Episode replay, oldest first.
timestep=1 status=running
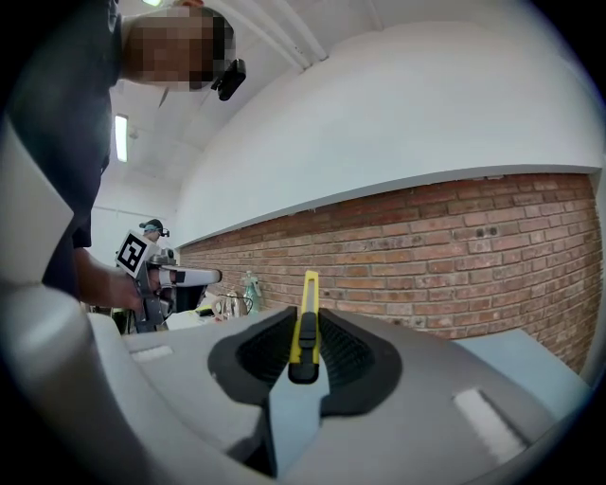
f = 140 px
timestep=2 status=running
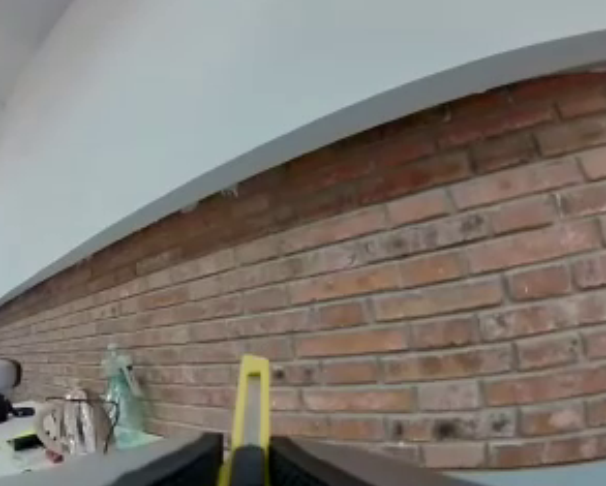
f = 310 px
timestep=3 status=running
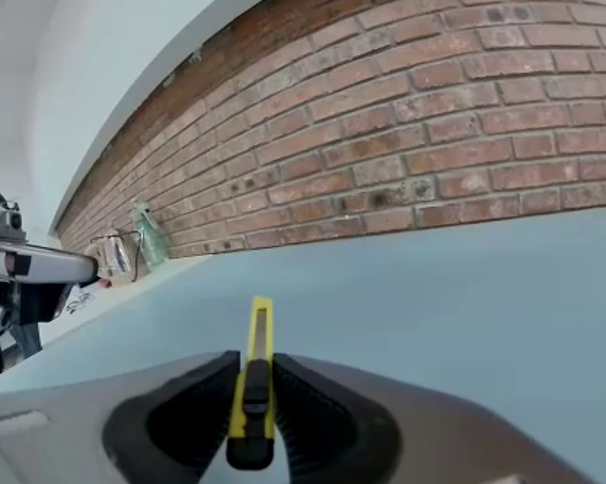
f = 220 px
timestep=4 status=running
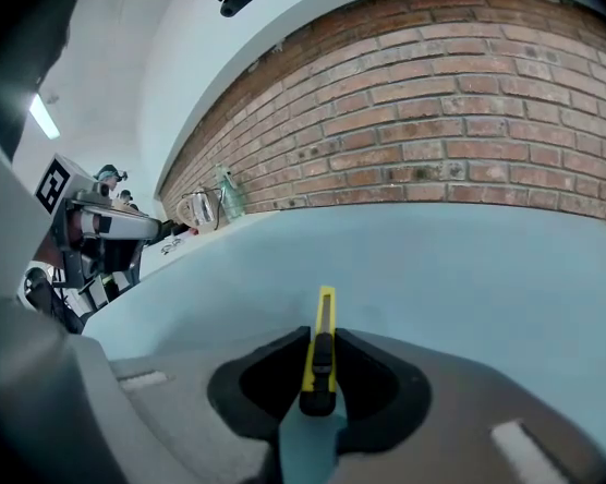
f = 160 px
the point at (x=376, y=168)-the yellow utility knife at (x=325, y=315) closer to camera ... The yellow utility knife at (x=325, y=315).
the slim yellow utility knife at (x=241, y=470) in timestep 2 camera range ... 3.6 inches.
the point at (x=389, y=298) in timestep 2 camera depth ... 22.9 inches.
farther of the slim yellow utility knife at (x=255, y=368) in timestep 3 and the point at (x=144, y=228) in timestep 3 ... The point at (x=144, y=228) in timestep 3.
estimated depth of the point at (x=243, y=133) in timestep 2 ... 23.8 inches.
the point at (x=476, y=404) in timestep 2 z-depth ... 19.0 inches.
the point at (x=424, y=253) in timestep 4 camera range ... 7.5 inches.
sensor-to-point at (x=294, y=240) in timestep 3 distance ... 24.5 inches.
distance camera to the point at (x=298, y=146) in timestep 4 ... 22.6 inches.
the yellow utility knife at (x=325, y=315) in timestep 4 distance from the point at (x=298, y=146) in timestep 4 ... 24.3 inches.
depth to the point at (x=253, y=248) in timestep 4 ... 14.8 inches.
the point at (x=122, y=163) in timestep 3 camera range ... 32.7 inches.
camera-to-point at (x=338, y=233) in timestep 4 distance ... 13.2 inches.
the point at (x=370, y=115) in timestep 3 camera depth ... 18.0 inches.
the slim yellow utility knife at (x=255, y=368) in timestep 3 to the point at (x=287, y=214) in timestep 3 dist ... 20.7 inches.
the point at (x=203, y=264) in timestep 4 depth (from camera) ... 14.3 inches.
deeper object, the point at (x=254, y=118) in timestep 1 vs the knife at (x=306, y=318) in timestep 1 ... The point at (x=254, y=118) in timestep 1.
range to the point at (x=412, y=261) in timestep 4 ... 7.3 inches.
